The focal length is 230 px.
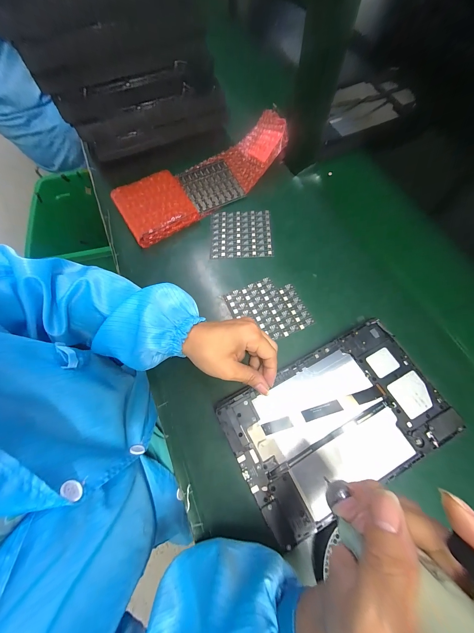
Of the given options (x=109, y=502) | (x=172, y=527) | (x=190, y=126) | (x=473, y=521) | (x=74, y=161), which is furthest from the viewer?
(x=74, y=161)

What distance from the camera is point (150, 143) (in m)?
0.395

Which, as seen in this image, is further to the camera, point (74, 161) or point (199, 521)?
point (74, 161)

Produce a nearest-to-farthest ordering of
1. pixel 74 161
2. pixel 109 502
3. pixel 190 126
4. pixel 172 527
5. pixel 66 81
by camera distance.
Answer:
pixel 109 502, pixel 66 81, pixel 172 527, pixel 190 126, pixel 74 161

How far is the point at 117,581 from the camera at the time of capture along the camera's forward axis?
229mm

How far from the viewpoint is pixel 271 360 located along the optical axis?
256 mm

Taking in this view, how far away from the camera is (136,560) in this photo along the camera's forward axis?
26.2 cm

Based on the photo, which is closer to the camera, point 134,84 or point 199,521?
point 199,521

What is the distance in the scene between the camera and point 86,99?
13.09 inches

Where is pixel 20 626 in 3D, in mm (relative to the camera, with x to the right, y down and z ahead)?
(-145, 208, 153)

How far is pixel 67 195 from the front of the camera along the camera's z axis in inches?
27.12

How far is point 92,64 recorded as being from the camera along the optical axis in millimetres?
312

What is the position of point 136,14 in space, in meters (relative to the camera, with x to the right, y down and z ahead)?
(-0.125, -0.376, 0.285)

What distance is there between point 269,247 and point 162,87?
29.1 cm

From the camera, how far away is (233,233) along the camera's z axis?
1.255ft

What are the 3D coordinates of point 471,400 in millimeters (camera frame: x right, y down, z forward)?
(278, 100, 271)

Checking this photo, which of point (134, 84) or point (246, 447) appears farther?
point (134, 84)

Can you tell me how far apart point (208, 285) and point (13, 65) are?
2.578ft

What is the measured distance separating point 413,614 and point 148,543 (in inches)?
12.10

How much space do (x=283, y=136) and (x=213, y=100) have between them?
5.21 inches

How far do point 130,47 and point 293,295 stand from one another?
407mm

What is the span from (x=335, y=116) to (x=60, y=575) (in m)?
0.737

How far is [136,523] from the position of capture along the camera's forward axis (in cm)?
27.9
